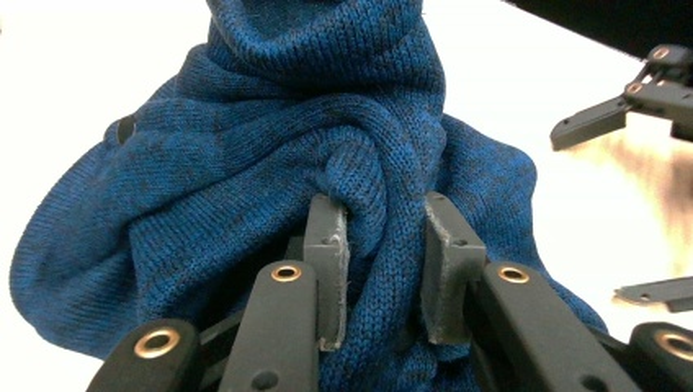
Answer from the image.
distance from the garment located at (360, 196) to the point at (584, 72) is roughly 10.9 inches
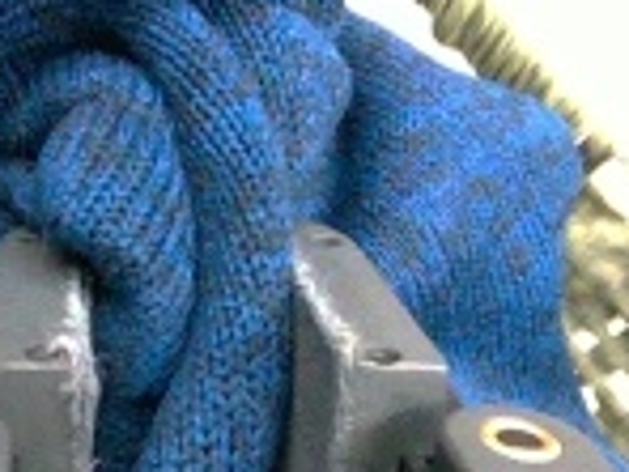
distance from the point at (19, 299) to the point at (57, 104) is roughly 0.9 inches
